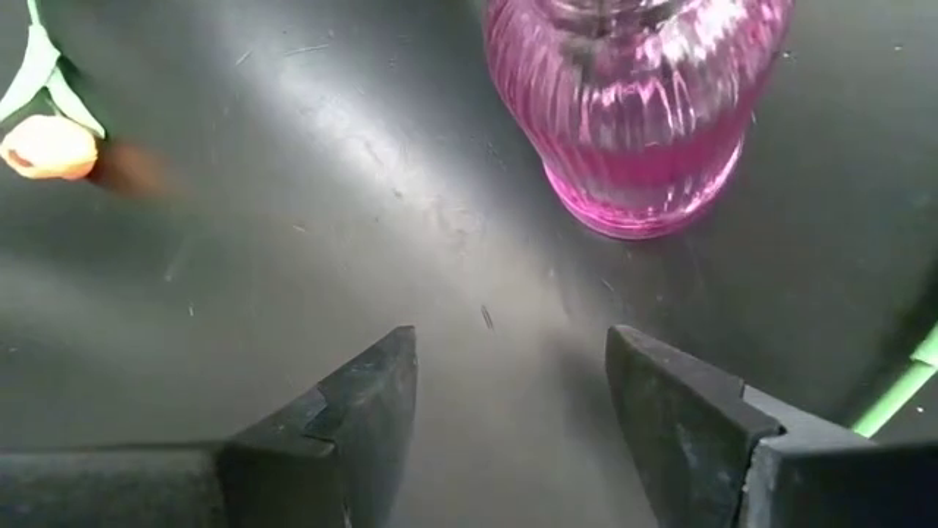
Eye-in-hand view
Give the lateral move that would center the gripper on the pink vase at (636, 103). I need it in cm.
right: 1.9cm
